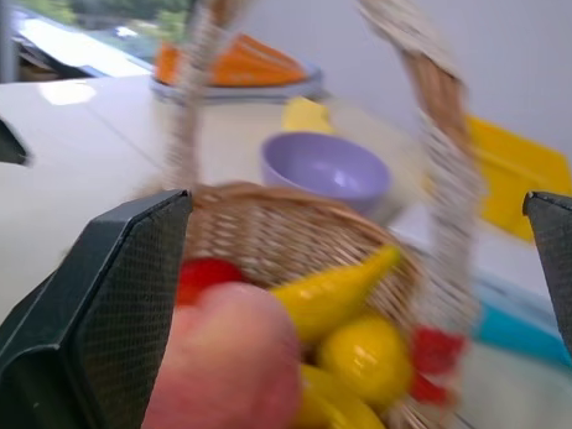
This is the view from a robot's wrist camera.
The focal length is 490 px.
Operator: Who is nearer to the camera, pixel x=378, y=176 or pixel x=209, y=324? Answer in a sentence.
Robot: Pixel x=209, y=324 is closer.
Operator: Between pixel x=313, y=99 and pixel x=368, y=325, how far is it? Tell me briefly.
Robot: roughly 0.564 m
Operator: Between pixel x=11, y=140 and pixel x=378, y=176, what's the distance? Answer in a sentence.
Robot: It's about 0.359 m.
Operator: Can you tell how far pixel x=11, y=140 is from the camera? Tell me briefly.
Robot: Around 0.204 m.
